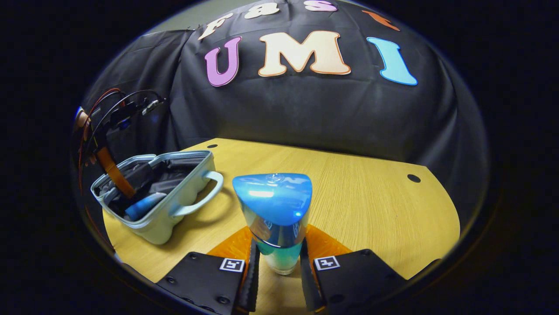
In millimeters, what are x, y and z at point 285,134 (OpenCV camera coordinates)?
(24, -134, 559)

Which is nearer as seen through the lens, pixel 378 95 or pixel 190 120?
pixel 378 95

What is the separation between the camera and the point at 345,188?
0.982 ft

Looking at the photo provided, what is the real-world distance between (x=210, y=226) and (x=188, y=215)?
65 millimetres

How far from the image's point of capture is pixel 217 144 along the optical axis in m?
0.643

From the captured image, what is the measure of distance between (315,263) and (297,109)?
521 millimetres

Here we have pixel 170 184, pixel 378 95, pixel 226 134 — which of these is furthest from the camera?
pixel 226 134

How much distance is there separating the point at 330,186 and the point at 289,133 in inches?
12.65

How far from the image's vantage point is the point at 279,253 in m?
0.075

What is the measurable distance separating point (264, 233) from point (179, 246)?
0.208 metres

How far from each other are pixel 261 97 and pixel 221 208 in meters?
0.487

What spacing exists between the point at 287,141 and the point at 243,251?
1.731ft

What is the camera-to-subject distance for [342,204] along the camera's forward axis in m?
0.251

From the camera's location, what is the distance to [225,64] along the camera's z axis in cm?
46.7

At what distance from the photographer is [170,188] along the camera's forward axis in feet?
0.910

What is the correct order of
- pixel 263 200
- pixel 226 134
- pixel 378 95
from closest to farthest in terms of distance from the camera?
pixel 263 200
pixel 378 95
pixel 226 134

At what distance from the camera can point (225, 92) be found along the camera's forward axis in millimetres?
557

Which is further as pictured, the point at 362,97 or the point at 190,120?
the point at 190,120

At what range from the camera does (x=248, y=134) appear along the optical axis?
2.085ft

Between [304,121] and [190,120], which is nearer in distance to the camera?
[304,121]

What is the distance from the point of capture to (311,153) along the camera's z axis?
50.7cm

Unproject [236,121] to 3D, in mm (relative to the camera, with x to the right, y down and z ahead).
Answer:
(-213, -226, 624)

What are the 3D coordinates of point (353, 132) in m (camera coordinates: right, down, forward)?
(0.266, -0.125, 0.447)
